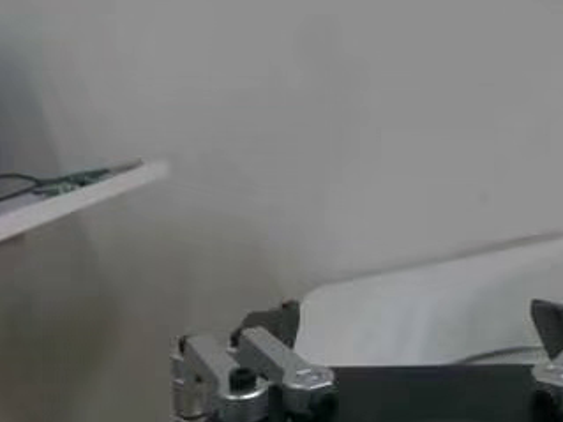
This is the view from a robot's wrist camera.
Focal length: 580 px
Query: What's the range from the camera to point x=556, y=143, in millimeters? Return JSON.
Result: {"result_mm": 623}
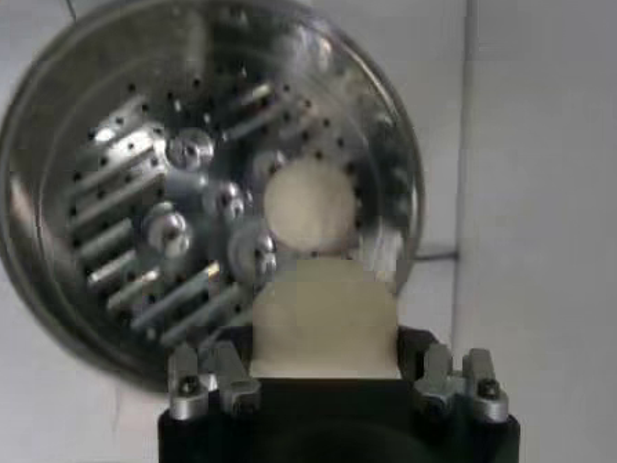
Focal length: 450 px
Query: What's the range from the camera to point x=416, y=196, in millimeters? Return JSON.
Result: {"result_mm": 338}
